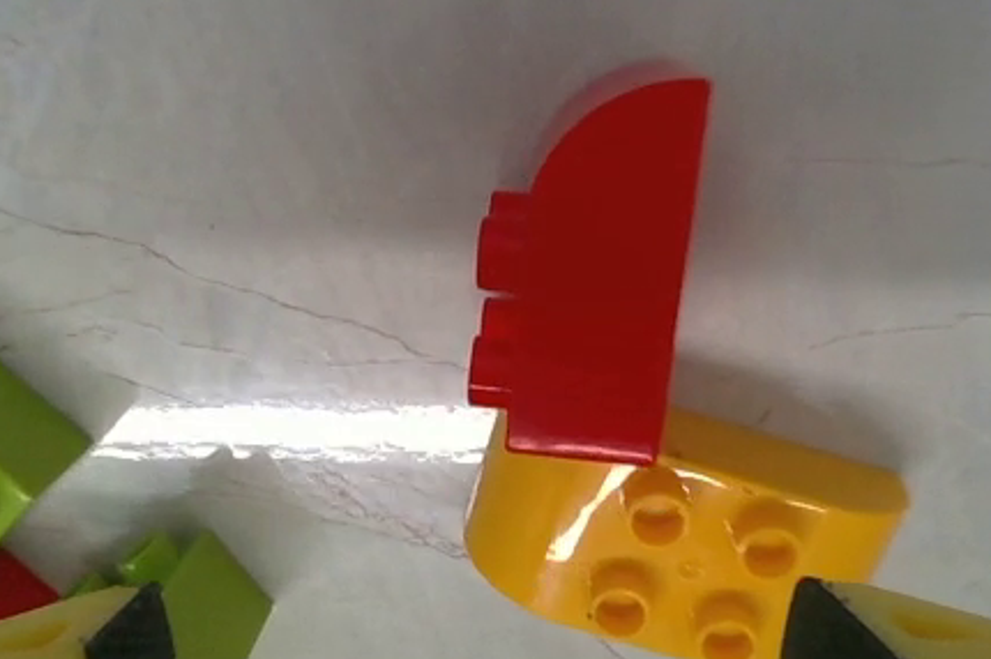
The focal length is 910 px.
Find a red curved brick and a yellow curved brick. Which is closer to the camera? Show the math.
Red curved brick: pixel (593, 270), depth ≈ 10.7 cm
Yellow curved brick: pixel (692, 542), depth ≈ 12.9 cm
Compare the depths: 10.7 < 12.9
Answer: red curved brick
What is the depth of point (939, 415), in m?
0.14
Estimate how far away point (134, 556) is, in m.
0.16
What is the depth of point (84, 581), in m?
0.16
